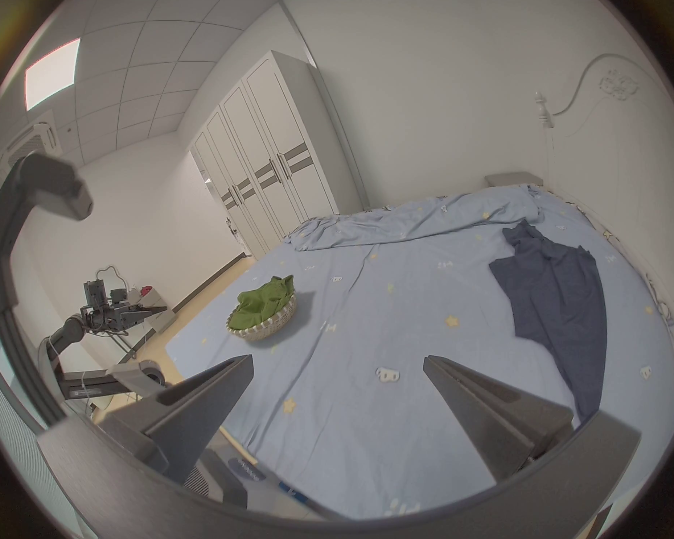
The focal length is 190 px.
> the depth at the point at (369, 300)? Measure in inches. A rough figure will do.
I'd estimate 23 in.
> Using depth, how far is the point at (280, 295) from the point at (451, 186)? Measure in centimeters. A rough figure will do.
168 cm
